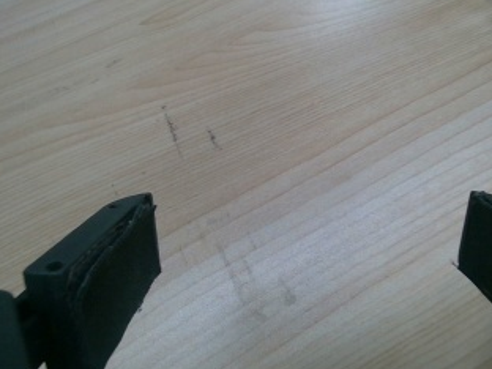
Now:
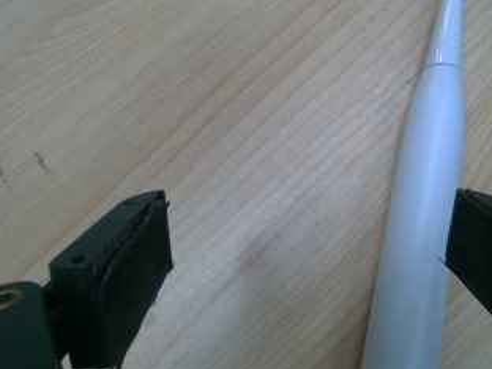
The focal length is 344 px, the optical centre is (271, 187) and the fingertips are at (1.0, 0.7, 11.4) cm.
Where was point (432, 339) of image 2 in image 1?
out of view
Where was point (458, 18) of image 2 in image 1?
out of view
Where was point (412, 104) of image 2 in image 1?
out of view
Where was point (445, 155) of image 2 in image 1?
out of view
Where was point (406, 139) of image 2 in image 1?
out of view
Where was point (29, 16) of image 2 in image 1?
[225, 24]
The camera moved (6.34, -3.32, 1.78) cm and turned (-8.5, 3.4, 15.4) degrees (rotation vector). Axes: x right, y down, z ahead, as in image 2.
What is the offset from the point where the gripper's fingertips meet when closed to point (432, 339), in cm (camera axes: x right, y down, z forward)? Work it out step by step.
Match in image 1: out of view, so can't triangulate
Estimated depth ≈ 11.9 cm
Right of the camera = (x - centre x) * depth / focal length = (432 - 271) * 11.9 / 344 = 5.6 cm
Down from the camera = (y - centre y) * depth / focal length = (339 - 187) * 11.9 / 344 = 5.3 cm
From the fingertips = (right, down, depth) - fingertips = (5.6, 5.3, 11.9) - (1.0, 0.7, 11.4) = (4.6, 4.6, 0.5) cm
Between the fingers? no
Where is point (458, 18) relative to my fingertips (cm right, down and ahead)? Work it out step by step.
Match in image 1: out of view, so can't triangulate
Estimated depth ≈ 15.1 cm
Right of the camera ≈ 8.3 cm
Down from the camera ≈ -7.6 cm
From the fingertips = (right, down, depth) - fingertips = (8.3, -7.6, 15.1) - (1.0, 0.7, 11.4) = (7.3, -8.3, 3.7) cm
Between the fingers? no
